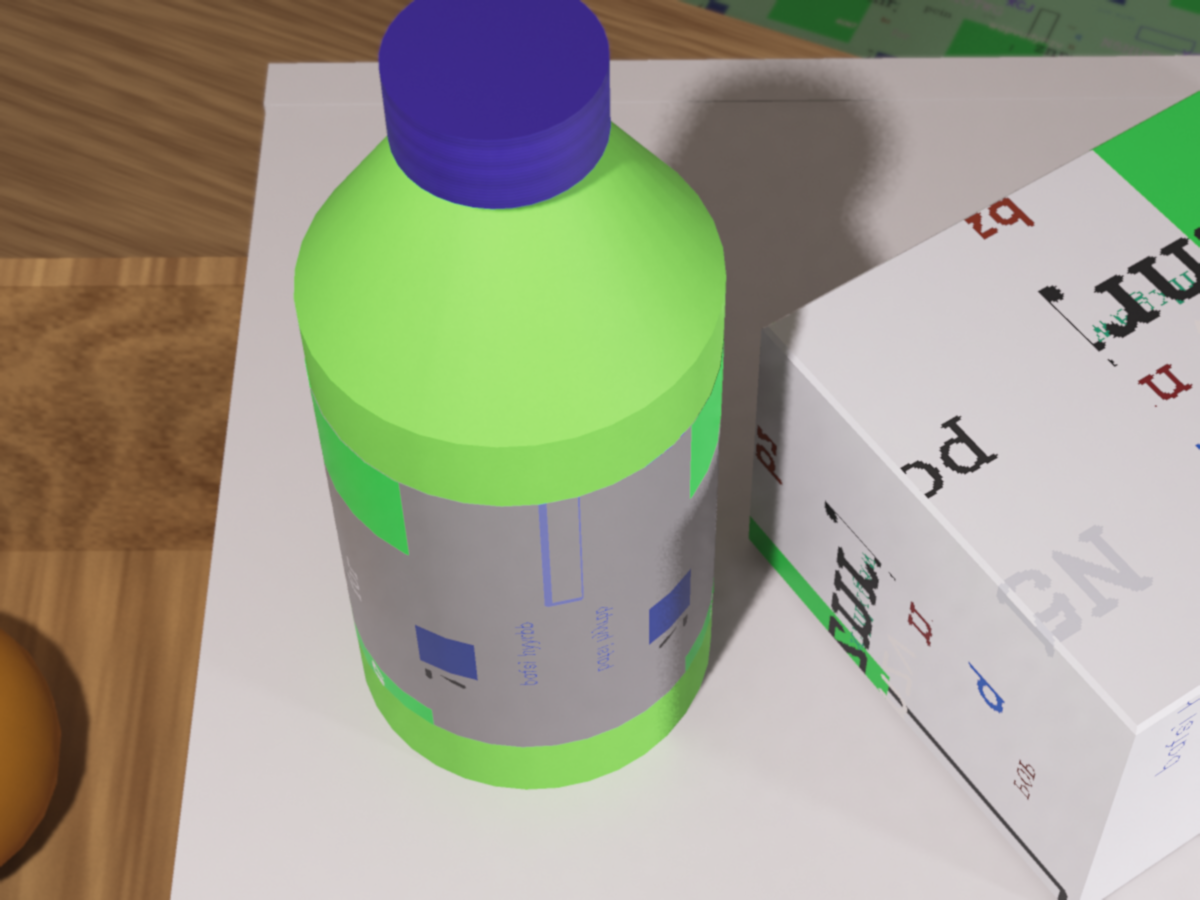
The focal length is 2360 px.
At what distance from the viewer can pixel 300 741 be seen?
0.409 m

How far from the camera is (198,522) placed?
596 mm

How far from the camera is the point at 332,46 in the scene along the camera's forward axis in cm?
94.5

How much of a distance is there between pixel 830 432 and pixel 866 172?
0.121 m

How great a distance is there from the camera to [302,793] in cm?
40.3

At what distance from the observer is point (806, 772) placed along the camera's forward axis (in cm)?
40.4

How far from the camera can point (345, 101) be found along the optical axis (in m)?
0.499

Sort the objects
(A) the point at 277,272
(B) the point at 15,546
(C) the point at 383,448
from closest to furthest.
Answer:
(C) the point at 383,448, (A) the point at 277,272, (B) the point at 15,546

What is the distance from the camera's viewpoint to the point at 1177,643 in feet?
1.132

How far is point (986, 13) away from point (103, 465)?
4.988ft

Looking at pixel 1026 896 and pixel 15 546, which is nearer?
pixel 1026 896

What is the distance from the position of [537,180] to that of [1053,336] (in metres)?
0.111

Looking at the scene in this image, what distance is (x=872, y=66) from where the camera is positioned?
50.2 cm

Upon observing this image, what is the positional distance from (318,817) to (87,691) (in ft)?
0.652

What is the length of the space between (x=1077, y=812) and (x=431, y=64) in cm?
15.5

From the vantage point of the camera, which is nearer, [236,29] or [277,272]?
[277,272]

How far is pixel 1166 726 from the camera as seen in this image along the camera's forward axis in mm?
343

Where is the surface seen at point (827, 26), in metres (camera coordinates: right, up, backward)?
(0.190, 0.354, -1.976)

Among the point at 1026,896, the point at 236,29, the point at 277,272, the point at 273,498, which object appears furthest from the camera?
the point at 236,29

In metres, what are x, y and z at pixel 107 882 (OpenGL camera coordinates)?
(-0.115, -0.101, -0.552)

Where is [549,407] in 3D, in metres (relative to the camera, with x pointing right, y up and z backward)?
(-0.007, 0.006, -0.321)

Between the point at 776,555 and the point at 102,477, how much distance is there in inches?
8.69
